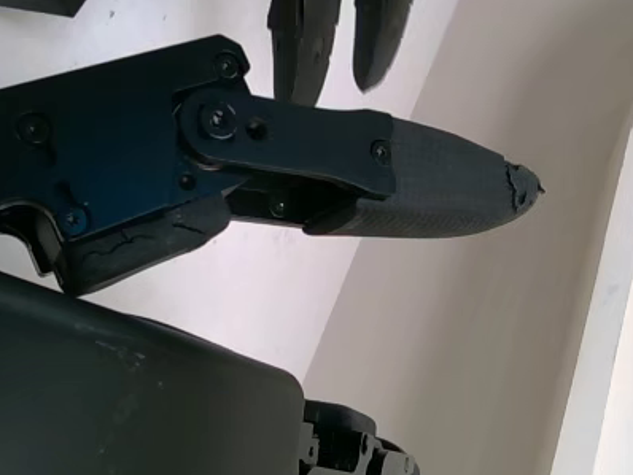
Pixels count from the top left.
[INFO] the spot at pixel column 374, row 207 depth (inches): 4.0
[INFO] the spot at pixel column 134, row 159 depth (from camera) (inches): 3.2
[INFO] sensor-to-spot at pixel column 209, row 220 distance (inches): 3.5
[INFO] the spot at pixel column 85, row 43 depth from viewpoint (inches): 9.5
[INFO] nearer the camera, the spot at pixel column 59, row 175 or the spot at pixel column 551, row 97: spot at pixel column 59, row 175
